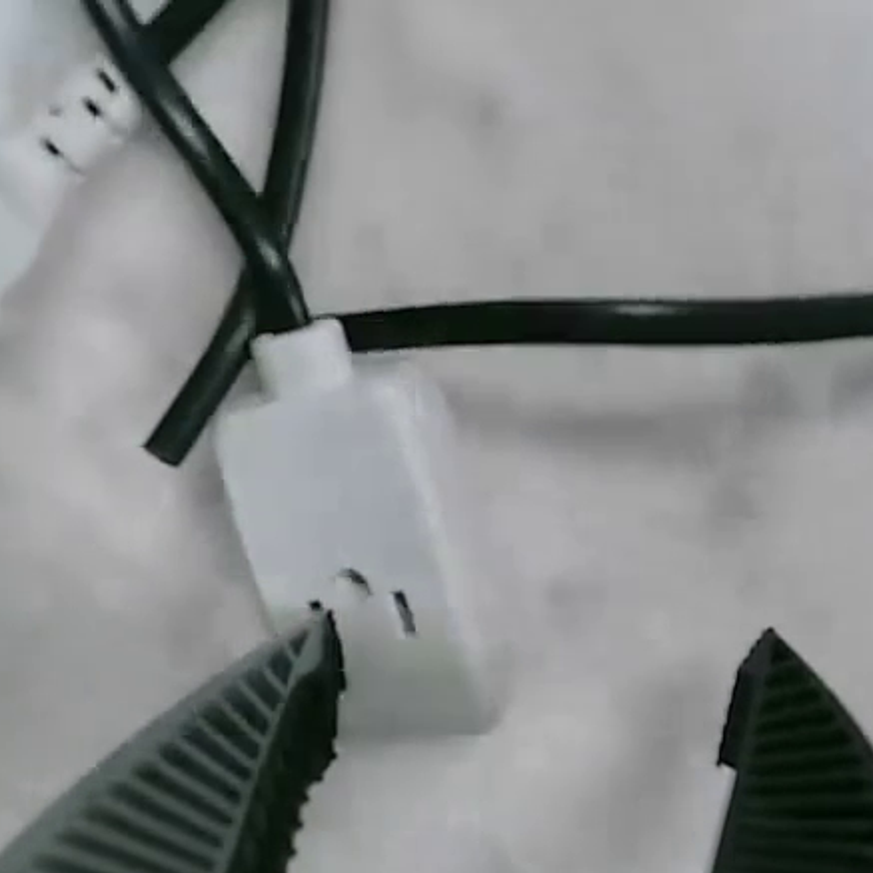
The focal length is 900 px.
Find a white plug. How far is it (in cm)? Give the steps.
Pixel: (340, 480)
Edges: (311, 326), (394, 732)
Span in the image = sqrt((394 - 311)^2 + (732 - 326)^2) = 414 px
Physical span: about 6.4 cm
Distance = focal length * physical span / span in the image = 900 * 6.4 / 414 = 13.9 cm
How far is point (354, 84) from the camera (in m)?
0.12
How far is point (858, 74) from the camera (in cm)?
11.5
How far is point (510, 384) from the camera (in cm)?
12.9
